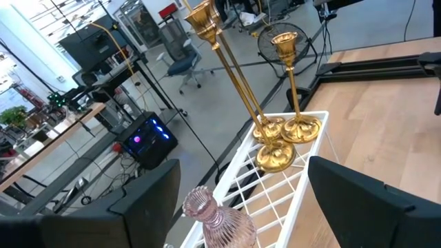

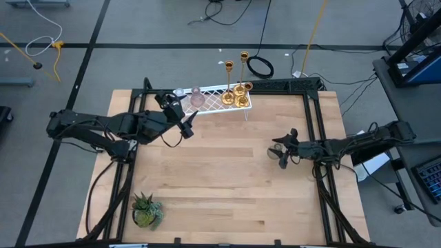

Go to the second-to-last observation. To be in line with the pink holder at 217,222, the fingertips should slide 0.6 inches to the left.
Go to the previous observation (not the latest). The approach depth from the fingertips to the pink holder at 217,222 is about 4.0 inches.
